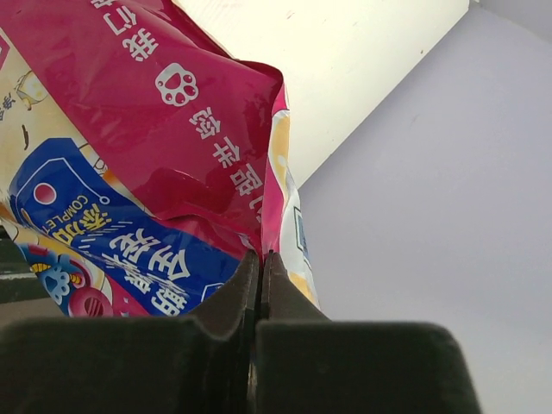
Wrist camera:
1. How far from the camera would you say pixel 376,99 is?
736 mm from the camera.
2. Pixel 380,255 is how far from the camera?
Pixel 380,255 sits about 759 mm away.
3. Say whether pixel 225,386 sits closer to the lens than pixel 435,297 does. (Y/N)
Y
4. how far between pixel 304,159 and pixel 504,265
Looks like 448 mm.
